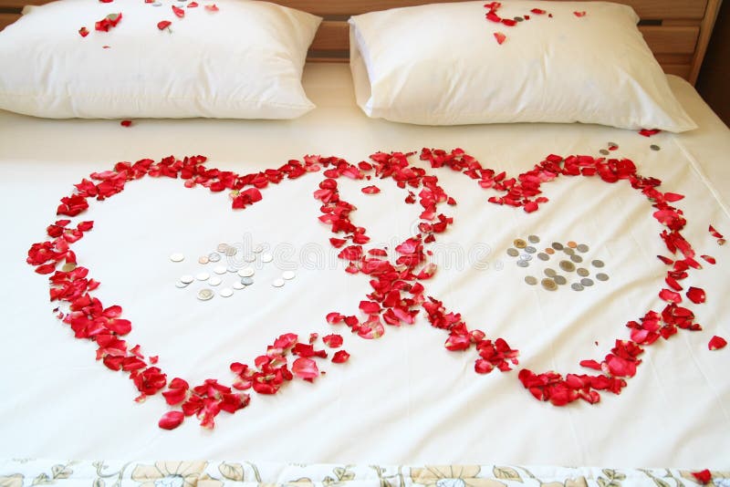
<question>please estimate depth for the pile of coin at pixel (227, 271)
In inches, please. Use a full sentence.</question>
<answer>The z-distance from the camera to the pile of coin at pixel (227, 271) is 63.0 in.</answer>
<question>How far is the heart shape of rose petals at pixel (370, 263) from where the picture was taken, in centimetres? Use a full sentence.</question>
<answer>The depth of the heart shape of rose petals at pixel (370, 263) is 160.5 cm.</answer>
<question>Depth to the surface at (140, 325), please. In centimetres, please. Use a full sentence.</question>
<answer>From where the picture was taken, the surface at (140, 325) is about 150.0 cm away.</answer>
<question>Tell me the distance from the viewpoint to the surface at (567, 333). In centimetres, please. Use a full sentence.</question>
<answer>In camera coordinates, the surface at (567, 333) has a depth of 149.8 cm.</answer>
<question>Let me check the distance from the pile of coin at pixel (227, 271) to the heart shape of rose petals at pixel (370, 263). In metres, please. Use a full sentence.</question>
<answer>The distance separating the pile of coin at pixel (227, 271) and the heart shape of rose petals at pixel (370, 263) is roughly 0.247 m.</answer>
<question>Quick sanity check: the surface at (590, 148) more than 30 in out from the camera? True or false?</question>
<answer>true</answer>
